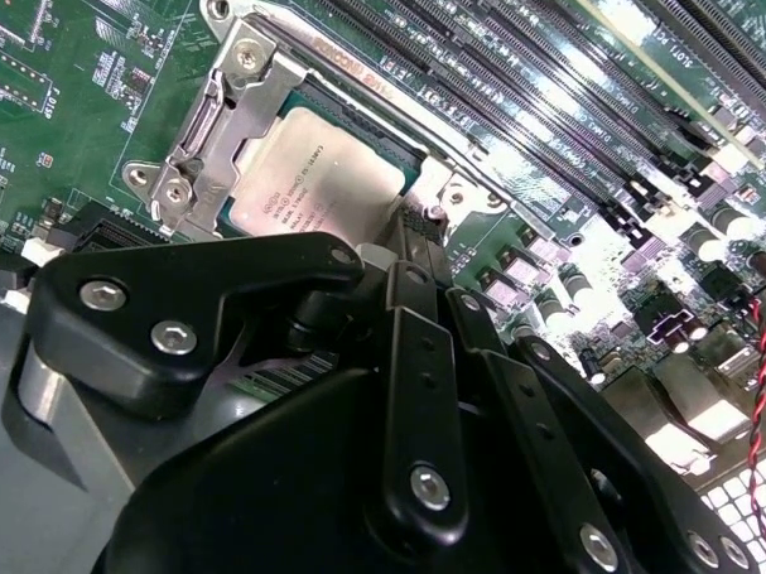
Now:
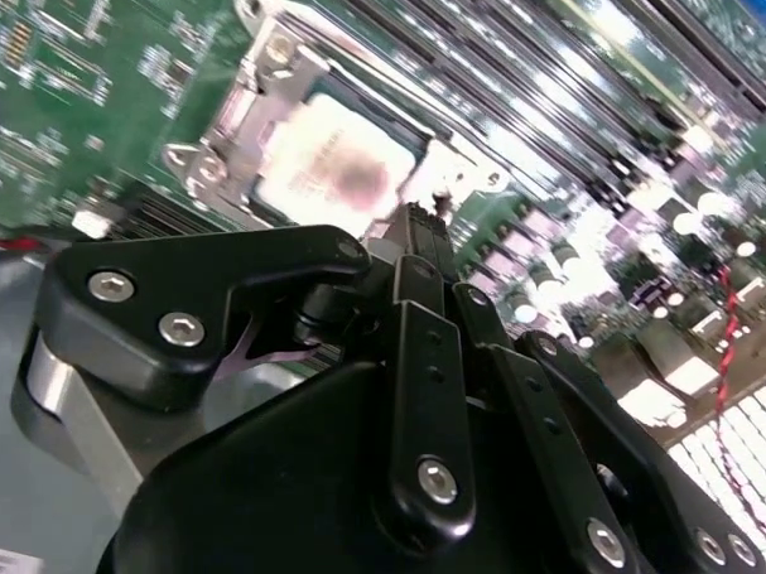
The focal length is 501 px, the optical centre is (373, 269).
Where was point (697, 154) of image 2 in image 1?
[726, 174]
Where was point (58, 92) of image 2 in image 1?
[1, 104]
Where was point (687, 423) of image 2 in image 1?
[711, 472]
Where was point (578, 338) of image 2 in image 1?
[589, 374]
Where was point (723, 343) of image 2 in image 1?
[752, 382]
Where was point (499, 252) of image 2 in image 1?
[501, 281]
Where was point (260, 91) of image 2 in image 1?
[230, 103]
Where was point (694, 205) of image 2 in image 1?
[722, 230]
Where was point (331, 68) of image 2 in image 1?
[310, 77]
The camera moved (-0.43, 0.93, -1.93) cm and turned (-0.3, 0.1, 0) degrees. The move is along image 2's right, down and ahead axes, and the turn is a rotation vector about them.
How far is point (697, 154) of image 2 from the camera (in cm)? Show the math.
Match in image 1: (726, 174)
Lens distortion: small
Without the rotation = (726, 174) rotated by (0.3, -0.1, 0) degrees = (725, 171)
Disparity in x = 725 - 697 = 28 px
Pixels from centre = 725 - 373 = 352 px
Depth = (focal length × move right - pixels from centre × move ahead) / disparity = (501 × (-0.43) - 352 × (-1.93)) / 28 = (-215.43 - (-679.36)) / 28 = 463.93 / 28 = 16.6 cm
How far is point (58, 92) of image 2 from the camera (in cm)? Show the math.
Match in image 1: (1, 104)
Lens distortion: small
Without the rotation = (1, 104) rotated by (0.3, -0.1, 0) degrees = (-1, 101)
Disparity in x = -1 - 58 = -59 px
Pixels from centre = -1 - 373 = -374 px
Depth = (focal length × move right - pixels from centre × move ahead) / disparity = (501 × (-0.43) - (-374) × (-1.93)) / (-59) = (-215.43 - 721.82) / (-59) = -937.25 / (-59) = 15.9 cm
